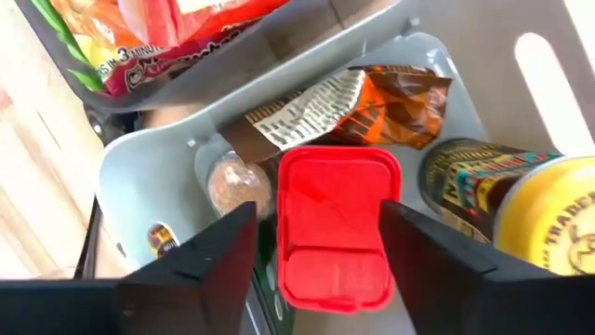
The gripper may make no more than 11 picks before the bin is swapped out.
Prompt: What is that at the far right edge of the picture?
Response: A jar with a yellow lid

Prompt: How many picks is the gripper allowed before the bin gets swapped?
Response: It is allowed up to 11 picks.

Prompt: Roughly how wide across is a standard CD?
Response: About 12 centimetres

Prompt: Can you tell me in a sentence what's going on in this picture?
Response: Two dark gripper fingers reach into a grey bin of assorted packaged goods, with a bright red item between them and another bin alongside.

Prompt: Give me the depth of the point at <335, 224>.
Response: 116 millimetres.

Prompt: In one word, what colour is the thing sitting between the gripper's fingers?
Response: Red

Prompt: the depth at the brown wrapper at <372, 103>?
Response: 153 millimetres.

